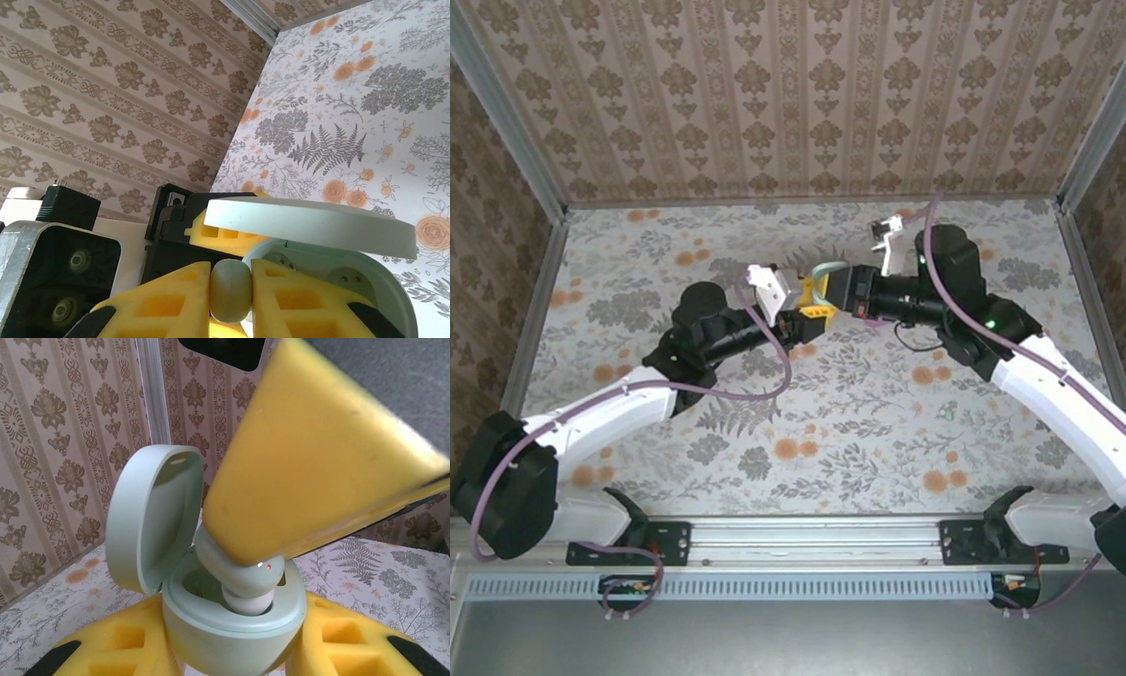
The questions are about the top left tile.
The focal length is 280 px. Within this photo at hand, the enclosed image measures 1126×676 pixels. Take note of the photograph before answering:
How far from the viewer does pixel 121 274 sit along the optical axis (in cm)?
13.9

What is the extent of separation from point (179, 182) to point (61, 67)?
386mm

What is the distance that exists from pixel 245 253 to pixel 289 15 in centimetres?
78.3

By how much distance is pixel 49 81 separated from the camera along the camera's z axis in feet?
1.90

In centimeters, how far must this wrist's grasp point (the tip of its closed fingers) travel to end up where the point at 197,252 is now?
6.7

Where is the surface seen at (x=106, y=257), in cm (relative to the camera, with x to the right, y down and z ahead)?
(-5.2, 3.8, 11.7)

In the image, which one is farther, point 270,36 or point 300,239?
point 270,36

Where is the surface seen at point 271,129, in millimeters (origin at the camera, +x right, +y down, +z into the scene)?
(102, -90, 627)

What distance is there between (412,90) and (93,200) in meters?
0.45

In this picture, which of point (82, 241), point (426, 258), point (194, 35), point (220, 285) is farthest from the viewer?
point (194, 35)

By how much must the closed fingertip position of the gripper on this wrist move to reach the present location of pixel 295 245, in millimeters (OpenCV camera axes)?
(23, -9, 2)

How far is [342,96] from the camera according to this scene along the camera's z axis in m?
0.50

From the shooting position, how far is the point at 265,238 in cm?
11.2

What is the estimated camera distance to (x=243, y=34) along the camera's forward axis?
785mm

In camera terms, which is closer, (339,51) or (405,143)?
(405,143)

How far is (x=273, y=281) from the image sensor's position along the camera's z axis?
74 millimetres

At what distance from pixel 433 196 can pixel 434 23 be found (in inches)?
10.79

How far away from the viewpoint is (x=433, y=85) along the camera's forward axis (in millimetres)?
381

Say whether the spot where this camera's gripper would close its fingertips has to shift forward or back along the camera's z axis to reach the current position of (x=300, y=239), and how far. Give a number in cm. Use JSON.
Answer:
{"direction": "back", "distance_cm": 3.2}

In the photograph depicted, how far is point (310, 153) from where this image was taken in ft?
1.67

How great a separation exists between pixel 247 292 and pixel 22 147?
0.67m

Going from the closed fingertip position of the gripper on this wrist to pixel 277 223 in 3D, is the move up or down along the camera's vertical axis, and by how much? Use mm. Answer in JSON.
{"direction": "up", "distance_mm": 23}

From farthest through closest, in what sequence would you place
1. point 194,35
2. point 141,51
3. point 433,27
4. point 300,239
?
point 194,35
point 141,51
point 433,27
point 300,239

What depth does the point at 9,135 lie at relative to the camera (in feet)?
1.84

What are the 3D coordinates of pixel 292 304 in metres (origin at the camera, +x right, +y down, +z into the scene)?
(0.017, 0.036, 0.072)

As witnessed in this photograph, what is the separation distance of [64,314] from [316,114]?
52.0cm

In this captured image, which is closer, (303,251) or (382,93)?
(303,251)
